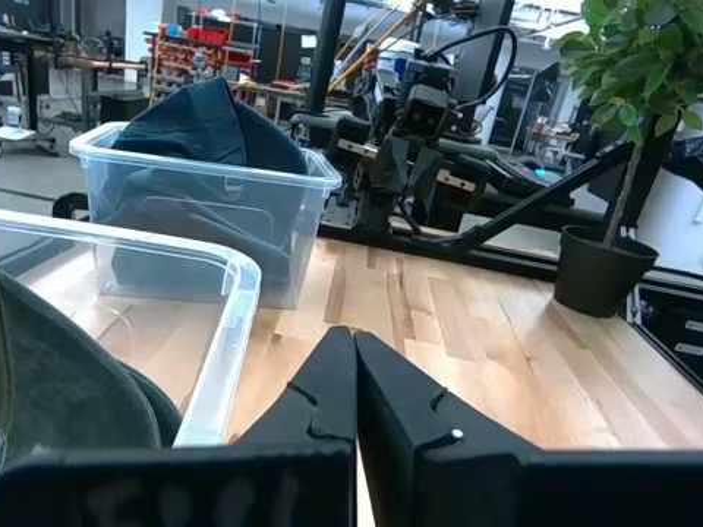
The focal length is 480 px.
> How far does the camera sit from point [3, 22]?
3.170 m
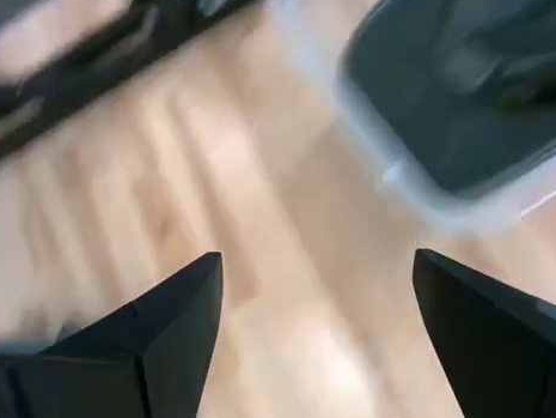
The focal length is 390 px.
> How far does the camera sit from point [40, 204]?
0.442 m
